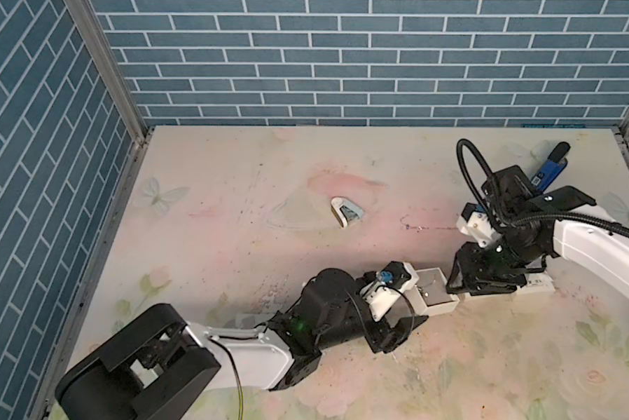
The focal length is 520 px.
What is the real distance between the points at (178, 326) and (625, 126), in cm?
114.9
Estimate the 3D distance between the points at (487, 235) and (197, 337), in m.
0.471
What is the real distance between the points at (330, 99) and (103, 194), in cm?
54.1
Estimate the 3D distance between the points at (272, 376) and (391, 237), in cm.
48.7
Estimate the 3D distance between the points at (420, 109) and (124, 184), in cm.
71.5
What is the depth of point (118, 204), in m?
1.160
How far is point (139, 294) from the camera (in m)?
0.965
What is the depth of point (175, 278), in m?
0.981
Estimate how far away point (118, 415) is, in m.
0.444
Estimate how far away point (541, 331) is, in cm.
92.9
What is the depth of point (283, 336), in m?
0.678
